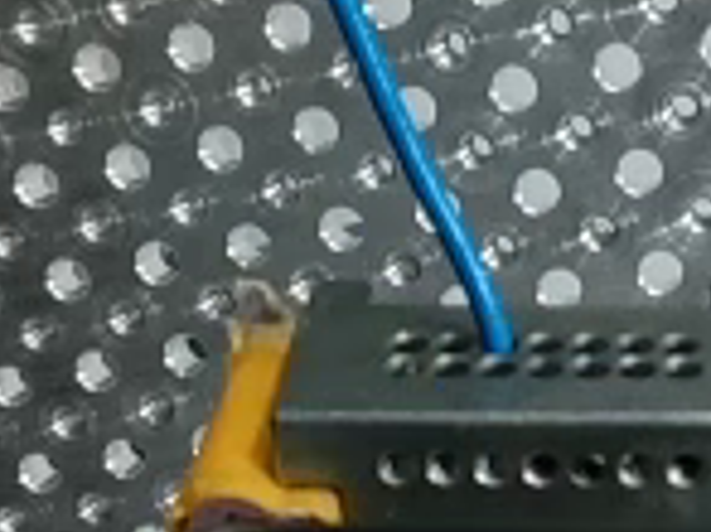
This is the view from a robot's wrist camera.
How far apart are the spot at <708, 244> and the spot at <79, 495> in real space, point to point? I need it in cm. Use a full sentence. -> A straight line from the spot at <708, 244> to the spot at <79, 495> would be 14.7 cm long.
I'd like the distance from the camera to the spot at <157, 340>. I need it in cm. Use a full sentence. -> From where the picture was taken, the spot at <157, 340> is about 30.7 cm away.
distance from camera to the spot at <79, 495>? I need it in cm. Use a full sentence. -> The spot at <79, 495> lies at roughly 32.3 cm from the camera.
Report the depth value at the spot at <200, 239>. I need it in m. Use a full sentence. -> The spot at <200, 239> lies at roughly 0.298 m from the camera.
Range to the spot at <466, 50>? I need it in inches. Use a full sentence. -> From the viewpoint of this photo, the spot at <466, 50> is 10.8 in away.
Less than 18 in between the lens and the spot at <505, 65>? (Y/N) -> Y.
